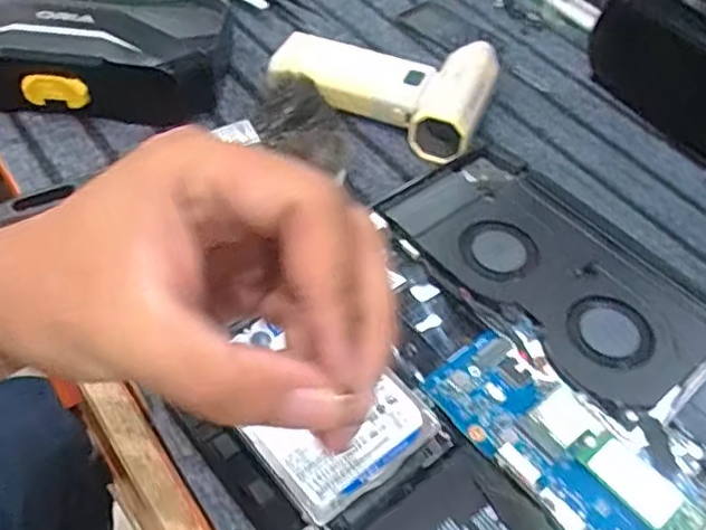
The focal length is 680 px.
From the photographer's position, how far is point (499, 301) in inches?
13.68

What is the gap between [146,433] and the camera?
312 mm

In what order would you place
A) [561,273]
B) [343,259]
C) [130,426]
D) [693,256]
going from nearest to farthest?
[343,259] → [130,426] → [561,273] → [693,256]

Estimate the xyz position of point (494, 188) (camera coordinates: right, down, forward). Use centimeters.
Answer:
(8.3, -4.5, 40.1)

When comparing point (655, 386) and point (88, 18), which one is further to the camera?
point (88, 18)

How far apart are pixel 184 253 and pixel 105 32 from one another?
0.981 feet

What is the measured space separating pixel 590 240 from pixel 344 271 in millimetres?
242

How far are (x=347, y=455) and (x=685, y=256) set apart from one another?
0.799 ft

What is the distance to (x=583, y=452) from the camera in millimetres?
297

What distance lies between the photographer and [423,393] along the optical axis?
1.031 feet

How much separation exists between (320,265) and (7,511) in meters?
0.42

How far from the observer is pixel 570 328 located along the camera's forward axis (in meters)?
0.34

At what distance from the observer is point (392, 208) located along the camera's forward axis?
0.38 meters

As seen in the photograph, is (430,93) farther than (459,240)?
Yes

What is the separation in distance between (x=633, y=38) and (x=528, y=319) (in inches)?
9.67

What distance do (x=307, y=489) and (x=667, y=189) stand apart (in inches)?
12.08

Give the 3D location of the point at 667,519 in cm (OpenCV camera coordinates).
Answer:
(12.9, 10.4, 28.0)

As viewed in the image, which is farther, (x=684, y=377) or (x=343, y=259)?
(x=684, y=377)

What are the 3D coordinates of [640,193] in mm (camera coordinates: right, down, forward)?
(183, -45, 434)

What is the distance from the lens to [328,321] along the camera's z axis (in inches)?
6.49

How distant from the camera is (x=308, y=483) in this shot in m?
0.28

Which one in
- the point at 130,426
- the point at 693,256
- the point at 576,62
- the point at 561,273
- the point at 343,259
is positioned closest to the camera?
the point at 343,259

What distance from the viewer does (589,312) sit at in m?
0.34
